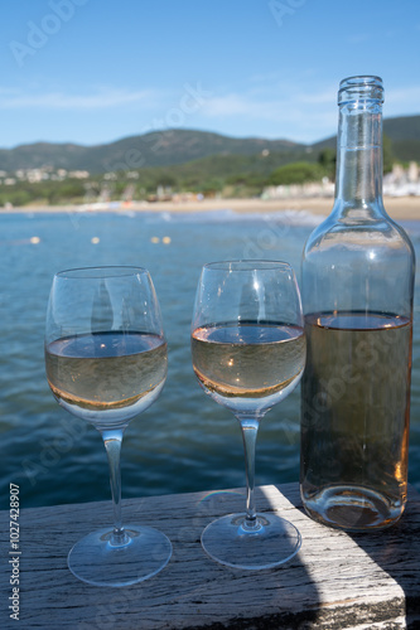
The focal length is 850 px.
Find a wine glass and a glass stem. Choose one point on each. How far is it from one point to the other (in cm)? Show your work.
Wine glass: pixel (109, 396), depth ≈ 51.1 cm
Glass stem: pixel (115, 481), depth ≈ 53.9 cm
Offset in the image plane ≈ 5.7 cm
Depth offset = 53.9 - 51.1 = 2.8 cm
Distance = sqrt(offset in the image plane^2 + depth offset^2) = sqrt(5.7^2 + 2.8^2) = 6.4 cm
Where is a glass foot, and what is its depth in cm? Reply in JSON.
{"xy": [120, 557], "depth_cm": 54.7}
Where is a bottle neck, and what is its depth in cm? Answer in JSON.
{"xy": [360, 158], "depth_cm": 54.8}
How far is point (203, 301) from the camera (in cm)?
55.1
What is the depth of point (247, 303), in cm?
54.3
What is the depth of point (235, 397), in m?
0.534
